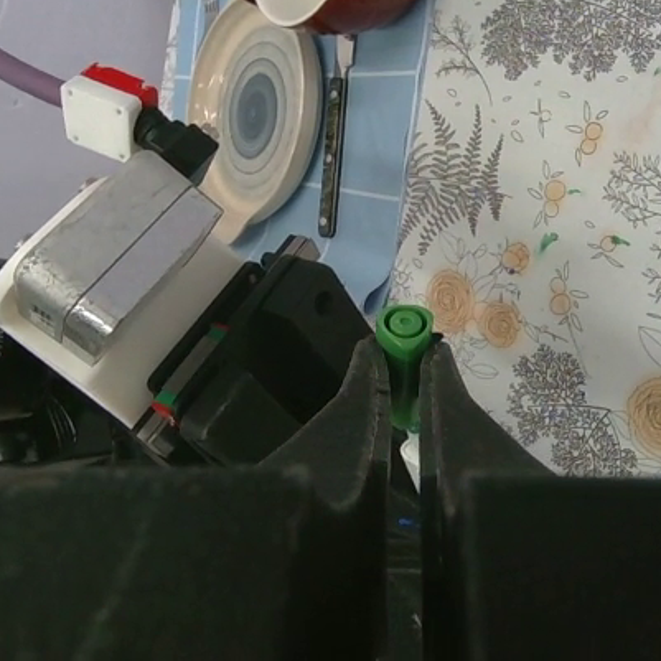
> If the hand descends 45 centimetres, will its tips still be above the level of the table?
Nope
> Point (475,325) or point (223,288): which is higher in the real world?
Point (223,288)
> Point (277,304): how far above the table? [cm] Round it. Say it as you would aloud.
Nineteen centimetres
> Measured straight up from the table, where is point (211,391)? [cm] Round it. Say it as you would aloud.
Twenty-two centimetres
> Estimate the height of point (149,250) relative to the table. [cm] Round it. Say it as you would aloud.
Twenty-four centimetres
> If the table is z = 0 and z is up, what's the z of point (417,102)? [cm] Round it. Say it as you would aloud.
Zero centimetres
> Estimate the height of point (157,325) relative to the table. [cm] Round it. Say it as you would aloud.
Twenty-two centimetres
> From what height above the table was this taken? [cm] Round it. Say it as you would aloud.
Thirty centimetres
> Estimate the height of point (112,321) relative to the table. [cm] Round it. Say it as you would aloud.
Twenty-five centimetres
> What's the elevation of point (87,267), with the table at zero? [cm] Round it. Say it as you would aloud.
Twenty-five centimetres
